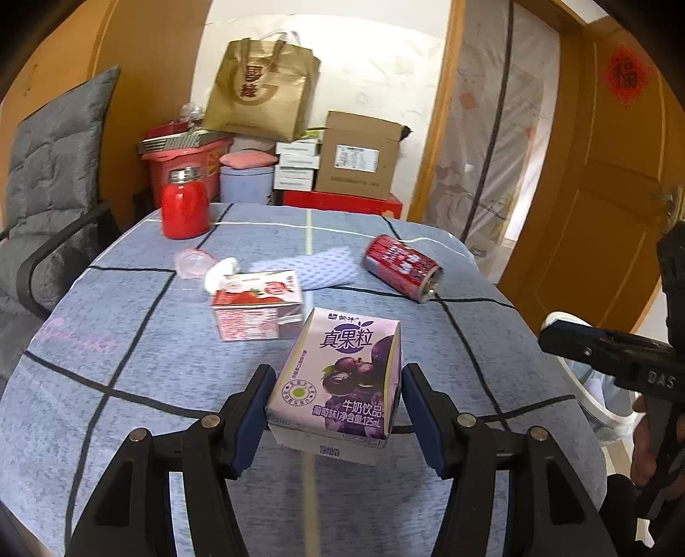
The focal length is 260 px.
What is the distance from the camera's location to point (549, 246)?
101.1 centimetres

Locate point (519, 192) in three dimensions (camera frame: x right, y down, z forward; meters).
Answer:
(1.041, -0.621, 1.173)

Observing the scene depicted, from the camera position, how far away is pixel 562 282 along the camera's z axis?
87.4cm

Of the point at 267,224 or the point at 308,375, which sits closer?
the point at 308,375

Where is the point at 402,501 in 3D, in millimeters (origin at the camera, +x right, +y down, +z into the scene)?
(36, 116, 117)

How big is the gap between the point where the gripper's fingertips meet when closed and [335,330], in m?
0.019

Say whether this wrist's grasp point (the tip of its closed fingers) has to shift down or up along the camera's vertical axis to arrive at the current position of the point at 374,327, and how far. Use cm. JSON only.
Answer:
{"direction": "up", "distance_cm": 2.0}

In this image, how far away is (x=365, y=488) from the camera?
123mm

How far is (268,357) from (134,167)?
0.775m

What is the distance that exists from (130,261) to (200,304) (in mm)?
156

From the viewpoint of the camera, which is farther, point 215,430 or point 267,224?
point 267,224

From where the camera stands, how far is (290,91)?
56.0 cm

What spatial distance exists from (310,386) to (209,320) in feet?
0.500

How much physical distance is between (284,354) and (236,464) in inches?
5.45

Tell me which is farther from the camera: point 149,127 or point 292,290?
point 149,127

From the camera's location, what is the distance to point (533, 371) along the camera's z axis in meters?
0.218

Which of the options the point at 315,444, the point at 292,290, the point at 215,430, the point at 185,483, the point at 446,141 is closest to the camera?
the point at 185,483

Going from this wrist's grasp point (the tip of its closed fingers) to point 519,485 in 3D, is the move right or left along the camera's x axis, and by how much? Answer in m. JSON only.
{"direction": "right", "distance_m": 0.053}

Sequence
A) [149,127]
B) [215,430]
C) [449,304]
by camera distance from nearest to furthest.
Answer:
[215,430], [449,304], [149,127]

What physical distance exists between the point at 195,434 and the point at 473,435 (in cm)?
8.7

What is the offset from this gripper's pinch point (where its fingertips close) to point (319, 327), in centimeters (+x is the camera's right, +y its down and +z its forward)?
(-1.0, -2.1, 0.4)

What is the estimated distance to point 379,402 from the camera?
10.1 cm

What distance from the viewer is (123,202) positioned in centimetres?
52.2

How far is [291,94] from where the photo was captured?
0.565 metres

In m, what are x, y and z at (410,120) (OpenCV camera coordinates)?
(0.263, -0.666, 0.787)

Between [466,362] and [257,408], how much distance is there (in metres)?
0.203

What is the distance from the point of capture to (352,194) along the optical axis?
799mm
